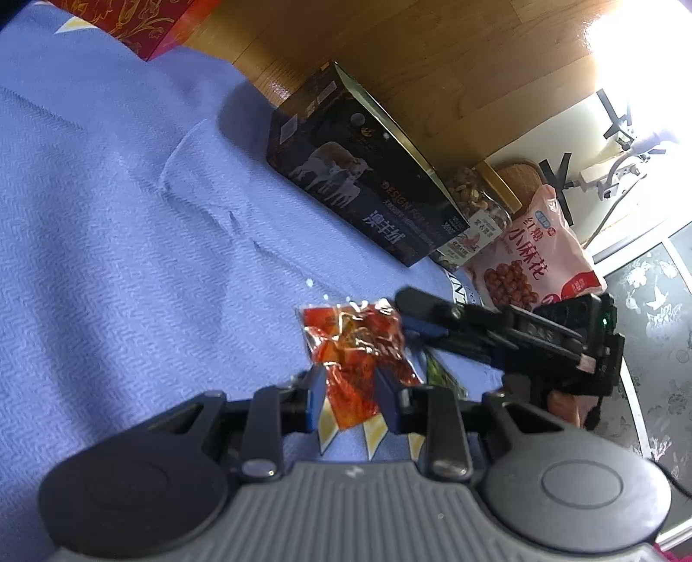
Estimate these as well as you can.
Taking depth into account, the point at (170, 100) and the point at (323, 289) are 16.6 cm apart.
The point at (437, 164) has a depth from the camera of 44.3 cm.
The Euclidean distance from the point at (458, 45) to the point at (88, 361) measures 43.4 cm.
